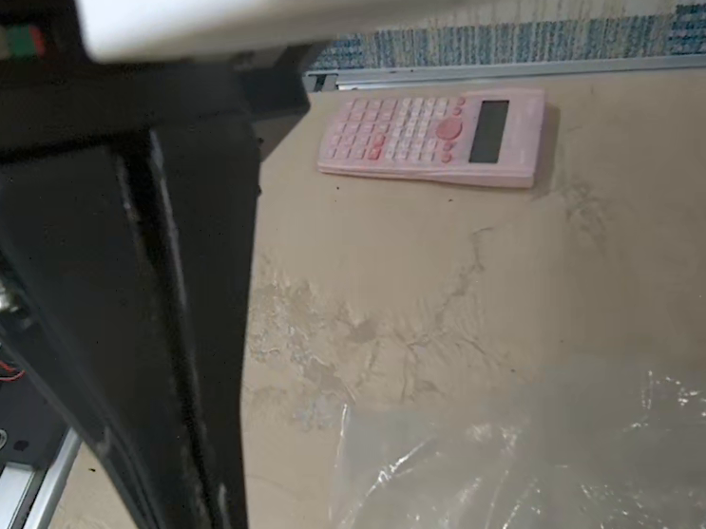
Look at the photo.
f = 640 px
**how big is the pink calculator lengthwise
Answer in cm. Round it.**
Around 15 cm

